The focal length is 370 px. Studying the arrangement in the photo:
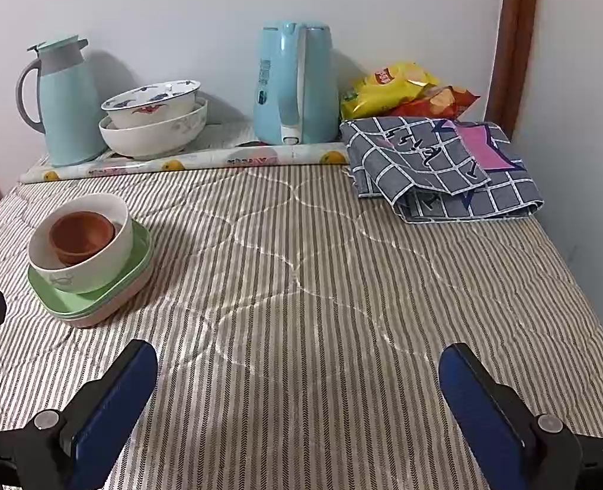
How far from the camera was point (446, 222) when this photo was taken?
0.441 metres

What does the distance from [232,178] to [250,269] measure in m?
0.189

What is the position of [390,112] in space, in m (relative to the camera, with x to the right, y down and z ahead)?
(0.152, -0.226, 0.583)

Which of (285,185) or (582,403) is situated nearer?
(582,403)

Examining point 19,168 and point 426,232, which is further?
point 19,168

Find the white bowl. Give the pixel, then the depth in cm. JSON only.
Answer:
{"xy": [90, 264], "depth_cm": 29.2}

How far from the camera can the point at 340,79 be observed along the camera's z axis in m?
0.648

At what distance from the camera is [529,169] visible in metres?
0.619

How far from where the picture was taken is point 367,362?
0.297 meters

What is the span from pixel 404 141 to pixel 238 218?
25.5cm

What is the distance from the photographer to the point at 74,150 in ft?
1.841

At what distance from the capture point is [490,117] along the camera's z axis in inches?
26.76

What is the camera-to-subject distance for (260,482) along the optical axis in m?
0.222

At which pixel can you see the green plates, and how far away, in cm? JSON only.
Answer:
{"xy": [124, 279], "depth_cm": 31.6}

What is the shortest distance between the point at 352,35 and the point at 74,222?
559 millimetres

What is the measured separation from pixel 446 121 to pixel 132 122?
47.9 cm

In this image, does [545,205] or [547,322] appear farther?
[545,205]

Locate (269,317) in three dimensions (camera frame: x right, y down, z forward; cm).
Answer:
(-3.0, 6.8, 33.5)

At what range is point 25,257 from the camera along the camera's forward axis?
0.397 meters
